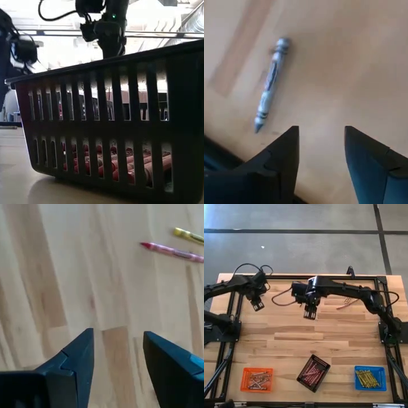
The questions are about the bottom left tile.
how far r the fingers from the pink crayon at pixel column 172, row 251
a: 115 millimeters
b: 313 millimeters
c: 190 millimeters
c

